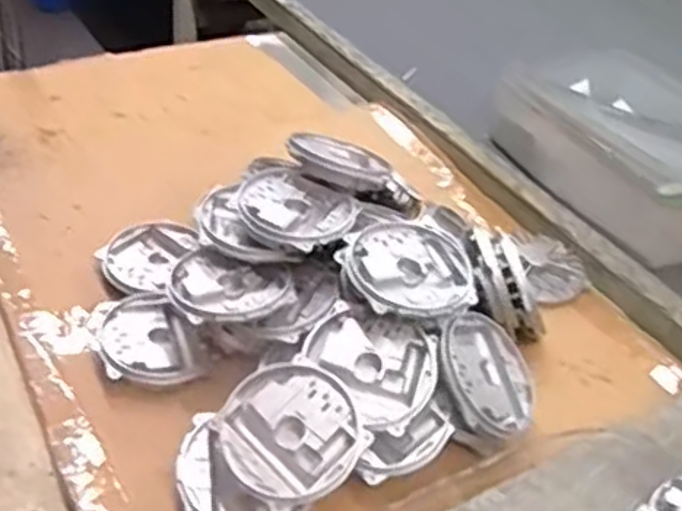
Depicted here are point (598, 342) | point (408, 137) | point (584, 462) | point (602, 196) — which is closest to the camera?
point (584, 462)

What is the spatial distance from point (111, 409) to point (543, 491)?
14.23 inches

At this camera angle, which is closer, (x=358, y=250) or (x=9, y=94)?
(x=358, y=250)

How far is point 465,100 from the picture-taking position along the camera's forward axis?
170.7 centimetres

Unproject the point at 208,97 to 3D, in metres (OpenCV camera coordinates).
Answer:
(-0.185, -0.221, 1.150)

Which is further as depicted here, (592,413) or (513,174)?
(513,174)

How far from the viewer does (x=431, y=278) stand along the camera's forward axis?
0.73 metres

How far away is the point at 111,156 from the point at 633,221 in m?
0.63

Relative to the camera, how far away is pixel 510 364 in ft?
2.43

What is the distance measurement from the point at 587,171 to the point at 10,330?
0.68 m

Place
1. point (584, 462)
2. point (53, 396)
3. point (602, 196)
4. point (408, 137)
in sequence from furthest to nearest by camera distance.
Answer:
point (408, 137) > point (602, 196) > point (53, 396) > point (584, 462)

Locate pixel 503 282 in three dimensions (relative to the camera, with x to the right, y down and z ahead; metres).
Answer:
(0.149, 0.025, 0.767)

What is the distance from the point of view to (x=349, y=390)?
688mm

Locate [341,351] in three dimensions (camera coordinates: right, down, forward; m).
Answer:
(0.000, 0.080, 0.697)

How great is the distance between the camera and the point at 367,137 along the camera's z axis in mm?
1115

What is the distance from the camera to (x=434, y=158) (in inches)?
43.31

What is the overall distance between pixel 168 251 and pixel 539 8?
108.8cm

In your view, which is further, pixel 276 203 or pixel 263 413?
pixel 276 203

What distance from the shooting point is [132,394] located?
717mm

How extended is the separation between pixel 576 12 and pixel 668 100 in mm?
286

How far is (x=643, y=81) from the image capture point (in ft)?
4.91

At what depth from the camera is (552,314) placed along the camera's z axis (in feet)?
2.88

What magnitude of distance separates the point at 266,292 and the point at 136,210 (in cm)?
27.2
